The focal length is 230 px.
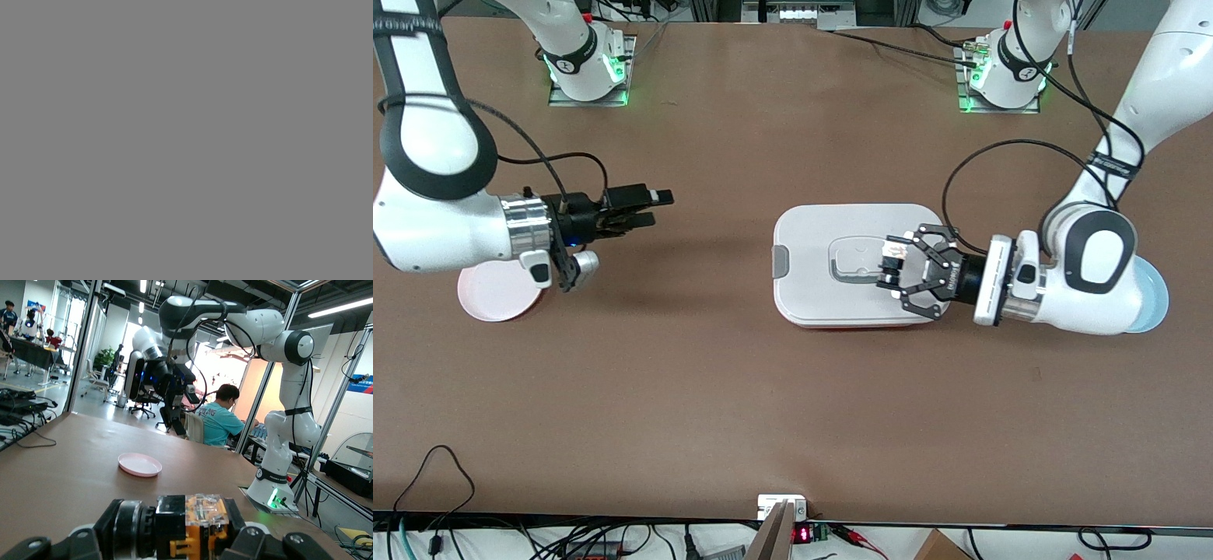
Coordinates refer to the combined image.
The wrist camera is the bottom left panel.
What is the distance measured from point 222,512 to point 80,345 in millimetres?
1408

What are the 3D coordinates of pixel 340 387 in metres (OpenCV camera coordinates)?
(0.962, -0.220, 1.414)

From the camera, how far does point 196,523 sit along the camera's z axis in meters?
0.118

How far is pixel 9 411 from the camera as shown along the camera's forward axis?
995 mm

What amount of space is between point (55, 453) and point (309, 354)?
37.83 inches

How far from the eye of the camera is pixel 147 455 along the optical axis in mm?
1118

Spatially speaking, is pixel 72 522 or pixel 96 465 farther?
pixel 96 465

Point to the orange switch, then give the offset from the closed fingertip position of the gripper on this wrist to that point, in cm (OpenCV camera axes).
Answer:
[195, 525], offset (1.4, -0.9, -4.8)

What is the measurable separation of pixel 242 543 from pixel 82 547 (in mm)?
72

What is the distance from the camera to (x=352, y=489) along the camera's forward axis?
1.778 m

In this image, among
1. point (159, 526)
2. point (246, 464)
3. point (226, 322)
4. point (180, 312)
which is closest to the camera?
point (159, 526)

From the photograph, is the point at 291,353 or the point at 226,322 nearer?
the point at 226,322

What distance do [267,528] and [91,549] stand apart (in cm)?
82.4

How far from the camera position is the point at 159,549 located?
0.384ft

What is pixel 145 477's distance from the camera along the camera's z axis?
884 millimetres

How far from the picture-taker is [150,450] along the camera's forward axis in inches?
47.47

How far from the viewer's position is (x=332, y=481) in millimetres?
1910

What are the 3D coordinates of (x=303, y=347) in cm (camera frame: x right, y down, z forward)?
(35.8, -23.4, 69.7)
